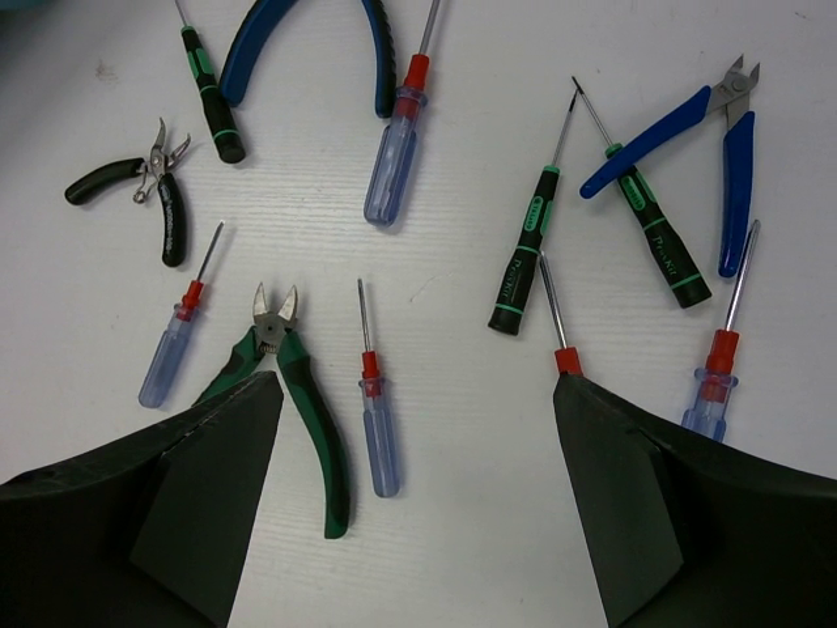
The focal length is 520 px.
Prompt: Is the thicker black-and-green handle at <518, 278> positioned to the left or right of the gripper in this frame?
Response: right

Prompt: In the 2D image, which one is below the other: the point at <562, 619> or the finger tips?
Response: the point at <562, 619>

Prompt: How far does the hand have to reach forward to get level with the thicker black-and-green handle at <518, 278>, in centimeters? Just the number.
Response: 11.7

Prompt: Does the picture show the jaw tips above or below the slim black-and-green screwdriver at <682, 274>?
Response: below

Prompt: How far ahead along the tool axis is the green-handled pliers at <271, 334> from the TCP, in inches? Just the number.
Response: 4.3

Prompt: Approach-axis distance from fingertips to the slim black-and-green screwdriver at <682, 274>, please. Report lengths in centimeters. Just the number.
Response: 10.8

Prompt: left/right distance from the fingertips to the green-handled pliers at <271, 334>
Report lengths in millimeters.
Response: left 85

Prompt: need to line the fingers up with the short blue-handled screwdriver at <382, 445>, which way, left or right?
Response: left

